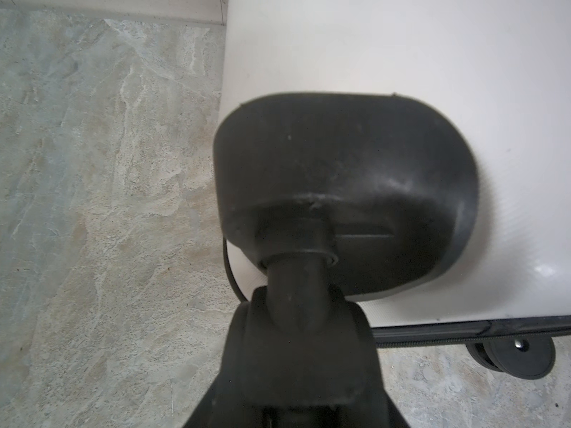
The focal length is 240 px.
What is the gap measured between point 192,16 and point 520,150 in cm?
47.5

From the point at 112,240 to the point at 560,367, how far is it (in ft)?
1.655

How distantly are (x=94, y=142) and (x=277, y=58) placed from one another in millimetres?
308

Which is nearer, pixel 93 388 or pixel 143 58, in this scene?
pixel 93 388

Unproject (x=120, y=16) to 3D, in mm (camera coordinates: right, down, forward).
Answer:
(-243, -274, 377)

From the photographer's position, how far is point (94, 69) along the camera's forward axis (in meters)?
0.333

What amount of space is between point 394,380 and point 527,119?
24.1 centimetres

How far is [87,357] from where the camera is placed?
21.1cm

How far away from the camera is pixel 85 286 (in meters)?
0.233

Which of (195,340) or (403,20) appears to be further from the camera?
(195,340)

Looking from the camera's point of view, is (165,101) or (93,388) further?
(165,101)

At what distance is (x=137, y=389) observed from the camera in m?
0.206

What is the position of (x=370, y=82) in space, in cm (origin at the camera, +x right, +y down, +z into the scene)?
(2.6, -3.7, 7.4)

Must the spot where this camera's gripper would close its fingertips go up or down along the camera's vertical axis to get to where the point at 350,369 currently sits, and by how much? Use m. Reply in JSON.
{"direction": "up", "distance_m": 0.022}

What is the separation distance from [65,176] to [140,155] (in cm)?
7.6

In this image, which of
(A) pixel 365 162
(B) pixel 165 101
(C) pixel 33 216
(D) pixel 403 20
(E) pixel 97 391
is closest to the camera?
(A) pixel 365 162

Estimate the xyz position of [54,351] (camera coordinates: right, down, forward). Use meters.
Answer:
(-0.202, 0.112, 0.211)

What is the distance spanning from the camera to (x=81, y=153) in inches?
11.20

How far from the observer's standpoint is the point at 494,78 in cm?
7.5

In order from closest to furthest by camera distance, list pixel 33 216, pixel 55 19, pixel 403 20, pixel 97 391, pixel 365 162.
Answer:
pixel 365 162 → pixel 403 20 → pixel 97 391 → pixel 33 216 → pixel 55 19

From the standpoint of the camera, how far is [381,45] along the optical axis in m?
0.077

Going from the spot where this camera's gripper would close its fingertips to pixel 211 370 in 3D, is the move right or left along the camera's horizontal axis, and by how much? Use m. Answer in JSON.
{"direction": "left", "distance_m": 0.070}

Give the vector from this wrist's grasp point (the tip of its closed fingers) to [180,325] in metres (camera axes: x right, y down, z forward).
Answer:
(-0.102, 0.045, 0.136)

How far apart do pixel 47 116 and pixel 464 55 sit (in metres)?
0.409

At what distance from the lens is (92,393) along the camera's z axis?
0.202 metres

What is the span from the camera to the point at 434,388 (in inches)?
9.01

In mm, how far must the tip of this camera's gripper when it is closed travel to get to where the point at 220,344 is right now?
160
